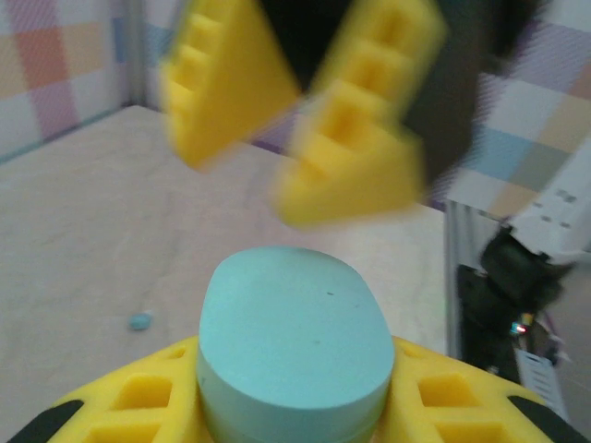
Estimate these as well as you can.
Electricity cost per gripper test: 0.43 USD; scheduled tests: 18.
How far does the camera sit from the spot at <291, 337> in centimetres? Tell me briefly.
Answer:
Estimated at 7 cm.
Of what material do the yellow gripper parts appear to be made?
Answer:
Plastic, apparently
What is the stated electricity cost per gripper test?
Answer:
0.43 USD
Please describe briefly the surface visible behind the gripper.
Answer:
A pale, flat tabletop
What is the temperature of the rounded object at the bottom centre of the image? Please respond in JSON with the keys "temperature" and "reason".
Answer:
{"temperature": null, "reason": "The temperature of the object cannot be determined from a photograph."}
